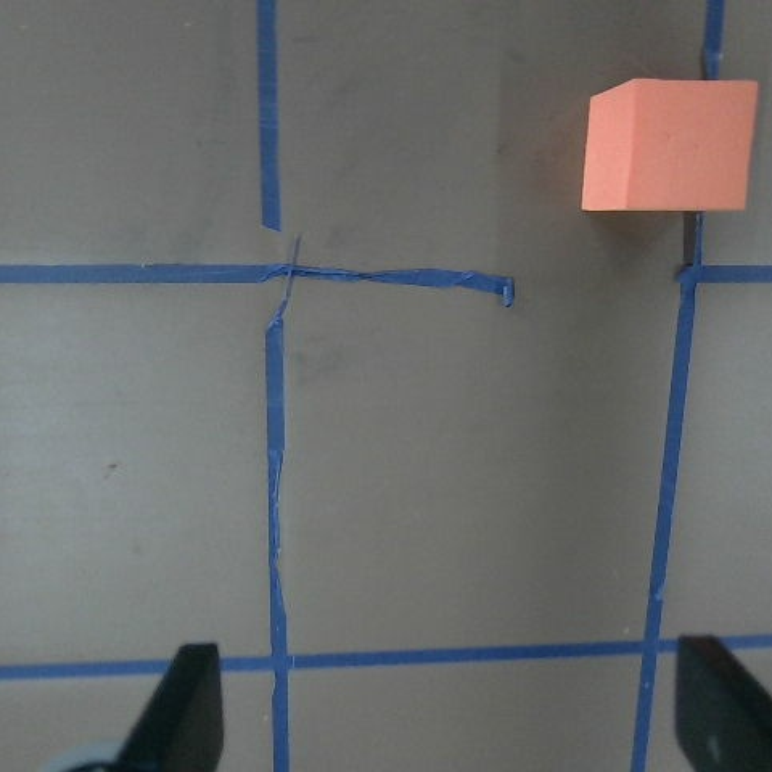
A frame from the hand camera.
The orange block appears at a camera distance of 14 in.
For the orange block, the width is 3 in.
